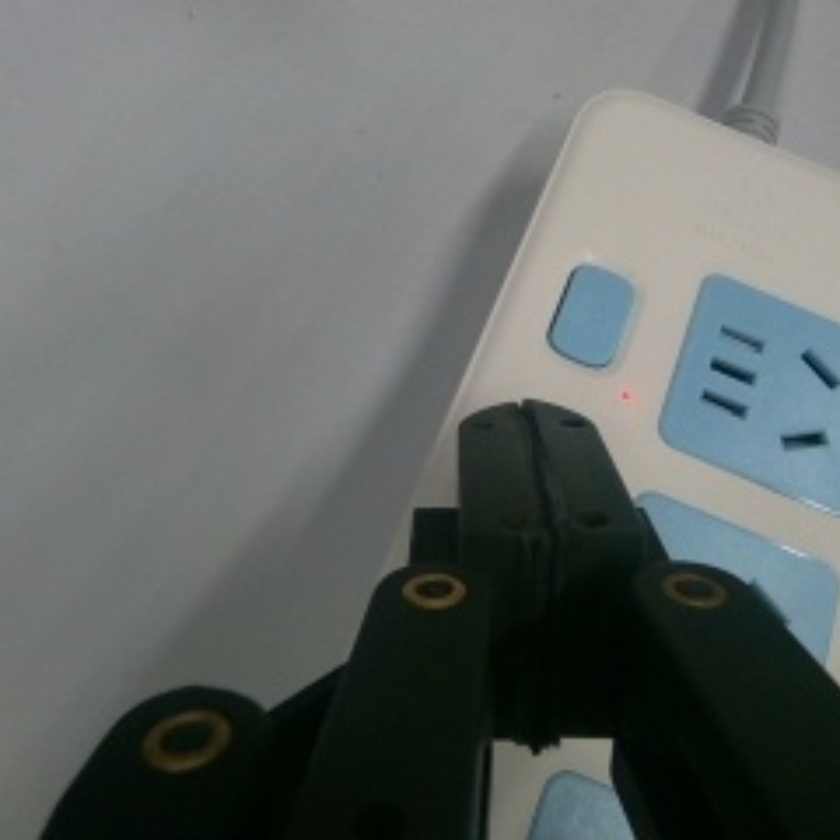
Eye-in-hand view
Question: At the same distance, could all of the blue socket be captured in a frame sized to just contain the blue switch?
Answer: no

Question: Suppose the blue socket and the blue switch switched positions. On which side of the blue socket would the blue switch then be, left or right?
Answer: right

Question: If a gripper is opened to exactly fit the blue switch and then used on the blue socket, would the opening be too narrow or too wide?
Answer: too narrow

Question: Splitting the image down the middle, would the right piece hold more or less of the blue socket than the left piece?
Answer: more

